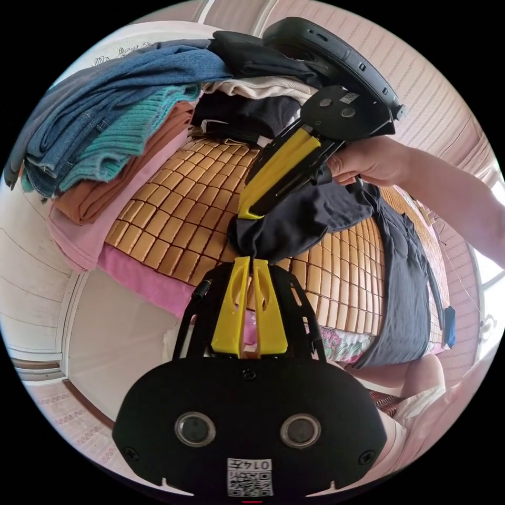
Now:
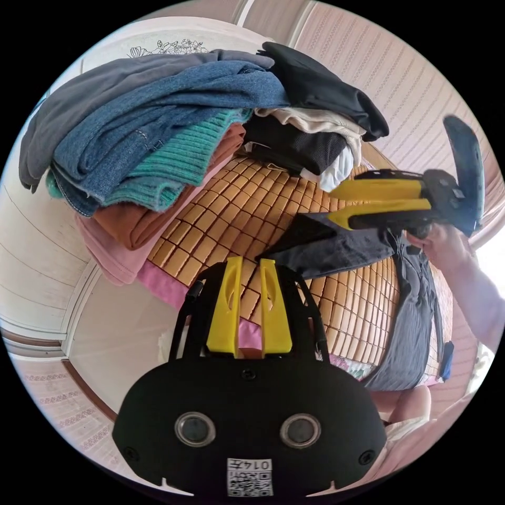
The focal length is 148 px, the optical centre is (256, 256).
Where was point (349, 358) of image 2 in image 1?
[339, 329]
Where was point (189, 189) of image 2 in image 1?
[136, 163]
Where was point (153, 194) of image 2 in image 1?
[95, 164]
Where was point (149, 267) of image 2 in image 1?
[109, 251]
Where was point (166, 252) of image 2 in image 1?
[120, 231]
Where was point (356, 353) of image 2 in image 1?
[347, 321]
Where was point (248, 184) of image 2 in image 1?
[204, 160]
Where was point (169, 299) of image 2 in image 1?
[130, 283]
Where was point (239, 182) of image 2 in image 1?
[195, 159]
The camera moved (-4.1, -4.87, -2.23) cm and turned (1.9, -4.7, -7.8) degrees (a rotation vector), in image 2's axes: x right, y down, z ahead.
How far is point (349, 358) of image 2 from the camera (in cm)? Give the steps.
Match in image 1: (339, 329)
Lens distortion: too large to triangulate
Estimated depth ≈ 19.9 cm
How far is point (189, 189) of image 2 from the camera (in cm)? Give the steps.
Match in image 1: (136, 163)
Lens distortion: too large to triangulate
Estimated depth ≈ 17.5 cm
